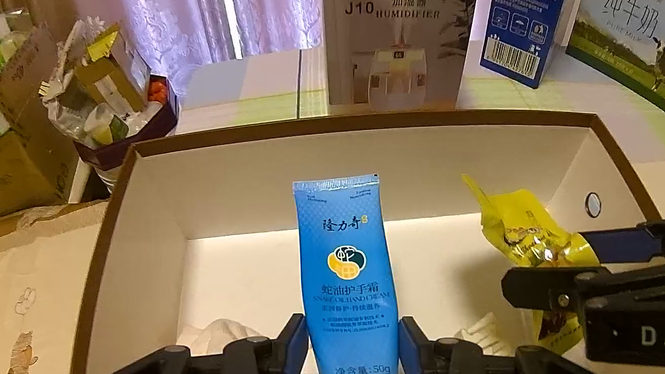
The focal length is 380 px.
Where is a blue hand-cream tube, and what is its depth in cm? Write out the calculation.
Pixel: (346, 275)
Edges: (304, 307), (395, 298)
Apparent size = sqrt((395 - 304)^2 + (307 - 298)^2) = 91 px
Real size ≈ 3.9 cm
Depth = focal length * real size / apparent size = 380 * 3.9 / 91 = 16.3 cm
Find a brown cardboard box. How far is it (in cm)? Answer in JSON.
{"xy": [42, 159], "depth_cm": 67.3}
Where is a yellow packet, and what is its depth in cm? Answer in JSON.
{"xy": [517, 225], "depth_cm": 19.5}
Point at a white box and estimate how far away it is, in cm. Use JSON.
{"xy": [396, 1], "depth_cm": 26.6}
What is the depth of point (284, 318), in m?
0.273
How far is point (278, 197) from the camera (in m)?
0.276
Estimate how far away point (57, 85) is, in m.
0.617
